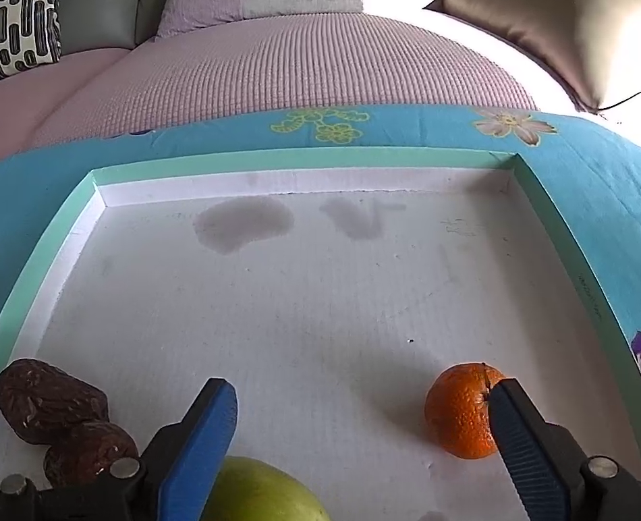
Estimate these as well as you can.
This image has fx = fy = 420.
**Give a pixel on the tray, and its distance along the optical axis in inches. It may not be in the frame, in which case answer 'absent'.**
[295, 173], 10 inches

**Can you tell how far the point at [197, 133] is from the camera in inches?**
13 inches

**Is the point at [92, 297] farther from the camera than the point at [617, 399], or is it the other way around?**
The point at [92, 297]

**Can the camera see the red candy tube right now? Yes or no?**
No

